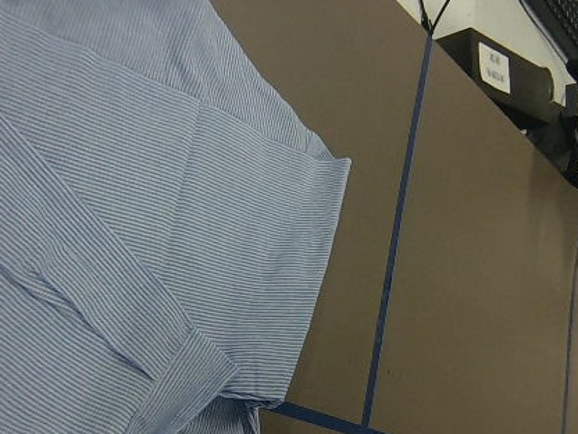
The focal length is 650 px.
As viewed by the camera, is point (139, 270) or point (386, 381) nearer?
point (139, 270)

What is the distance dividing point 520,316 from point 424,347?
0.680 ft

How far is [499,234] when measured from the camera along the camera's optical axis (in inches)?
29.62

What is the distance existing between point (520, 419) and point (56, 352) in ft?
1.896

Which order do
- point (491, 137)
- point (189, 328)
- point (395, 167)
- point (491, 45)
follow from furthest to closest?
1. point (491, 45)
2. point (491, 137)
3. point (395, 167)
4. point (189, 328)

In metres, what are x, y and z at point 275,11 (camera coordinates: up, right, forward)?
(0.162, -0.011, 0.518)

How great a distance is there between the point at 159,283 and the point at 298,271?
11.4 cm

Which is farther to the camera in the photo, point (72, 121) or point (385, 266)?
point (385, 266)

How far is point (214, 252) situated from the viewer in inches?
17.25

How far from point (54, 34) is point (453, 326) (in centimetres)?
46.9

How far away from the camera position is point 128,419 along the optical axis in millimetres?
356

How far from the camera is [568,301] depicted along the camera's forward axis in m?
0.878

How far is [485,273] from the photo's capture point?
0.721m

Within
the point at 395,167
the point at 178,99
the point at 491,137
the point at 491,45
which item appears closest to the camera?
the point at 178,99

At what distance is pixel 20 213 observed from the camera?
13.35 inches

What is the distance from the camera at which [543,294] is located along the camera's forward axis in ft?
2.699

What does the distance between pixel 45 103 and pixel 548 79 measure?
83.8cm

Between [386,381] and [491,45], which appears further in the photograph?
[491,45]

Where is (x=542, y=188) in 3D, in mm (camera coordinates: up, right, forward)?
(36, 324, 852)

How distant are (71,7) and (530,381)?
0.649 m

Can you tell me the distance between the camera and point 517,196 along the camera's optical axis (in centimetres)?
79.9

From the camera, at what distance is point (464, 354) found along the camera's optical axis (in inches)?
26.38

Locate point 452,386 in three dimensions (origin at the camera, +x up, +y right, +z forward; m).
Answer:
(-0.167, 0.161, 0.646)
